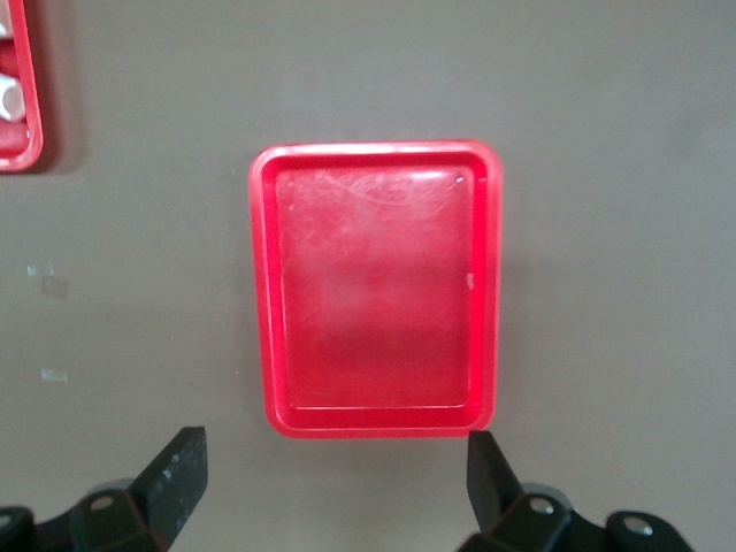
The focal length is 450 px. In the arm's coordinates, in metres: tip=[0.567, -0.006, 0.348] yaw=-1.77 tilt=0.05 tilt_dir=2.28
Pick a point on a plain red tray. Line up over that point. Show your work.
Plain red tray: at (376, 236)
Where the gripper would land: (368, 281)
Offset right in the picture ≈ 0.010 m
Offset up in the picture ≈ 0.052 m
Picture right, in the arm's axes = (cos(yaw), sin(yaw)) = (cos(-1.77), sin(-1.77)) = (-0.198, -0.980)
Picture up, in the arm's axes = (-sin(yaw), cos(yaw)) = (0.980, -0.198)
Move = offset right · picture right + offset up · picture up = 0.010 · (-0.198, -0.980) + 0.052 · (0.980, -0.198) = (0.049, -0.020) m
New position = tip + move = (0.567, -0.006) + (0.049, -0.020) = (0.616, -0.026) m
Length of the move = √(0.049² + (-0.020)²) = 0.053 m
Lined up before the move (within 0.02 m)? 0.053 ≥ 0.02, so no
